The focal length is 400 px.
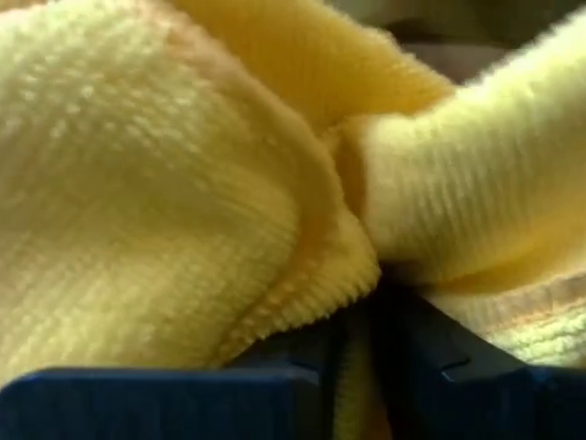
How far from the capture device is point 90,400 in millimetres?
37

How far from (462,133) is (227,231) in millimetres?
52

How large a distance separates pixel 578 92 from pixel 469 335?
0.053 metres

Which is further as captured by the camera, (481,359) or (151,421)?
(481,359)

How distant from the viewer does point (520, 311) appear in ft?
0.265

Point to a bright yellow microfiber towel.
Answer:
(148, 183)

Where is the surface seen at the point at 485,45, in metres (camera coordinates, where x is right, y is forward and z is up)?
(0.072, 0.142, 0.065)

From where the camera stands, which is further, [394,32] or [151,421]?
[394,32]

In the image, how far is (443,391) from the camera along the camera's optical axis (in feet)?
0.178

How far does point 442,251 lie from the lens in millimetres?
83

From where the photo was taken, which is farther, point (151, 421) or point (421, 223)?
point (421, 223)

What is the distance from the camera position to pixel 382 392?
0.281ft

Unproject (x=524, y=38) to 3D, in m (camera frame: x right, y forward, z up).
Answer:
(0.087, 0.141, 0.068)

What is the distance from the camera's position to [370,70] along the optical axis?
9.6 cm

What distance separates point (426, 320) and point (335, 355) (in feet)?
0.061

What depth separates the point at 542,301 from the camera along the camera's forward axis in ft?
0.268

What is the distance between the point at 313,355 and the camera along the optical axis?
0.063m
